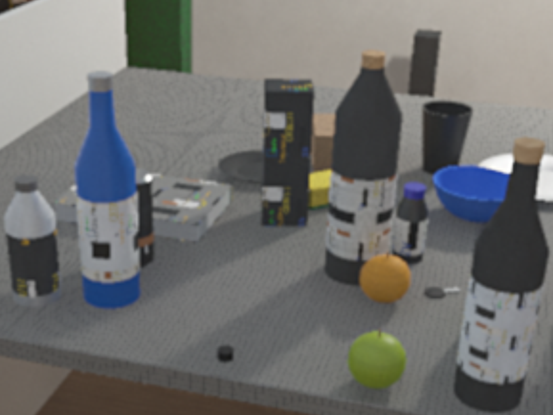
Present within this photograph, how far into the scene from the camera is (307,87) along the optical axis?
1397 millimetres

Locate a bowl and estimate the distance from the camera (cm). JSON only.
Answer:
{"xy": [471, 186], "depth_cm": 157.1}

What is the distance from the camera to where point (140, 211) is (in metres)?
1.28

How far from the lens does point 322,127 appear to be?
168.8cm

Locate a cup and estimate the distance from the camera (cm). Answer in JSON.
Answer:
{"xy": [442, 132], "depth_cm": 163.5}

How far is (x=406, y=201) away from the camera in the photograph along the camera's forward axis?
4.363ft

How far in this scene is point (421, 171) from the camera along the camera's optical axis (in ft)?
5.57

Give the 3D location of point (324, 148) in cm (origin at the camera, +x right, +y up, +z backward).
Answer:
(8.3, 10.3, -165.6)

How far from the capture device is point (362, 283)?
1.24 meters

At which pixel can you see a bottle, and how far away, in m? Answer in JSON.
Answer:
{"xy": [504, 291], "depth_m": 0.972}

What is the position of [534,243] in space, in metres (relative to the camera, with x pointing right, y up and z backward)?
(0.261, -0.037, -0.960)

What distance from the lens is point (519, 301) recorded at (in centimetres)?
97.5

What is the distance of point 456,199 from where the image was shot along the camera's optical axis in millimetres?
1459
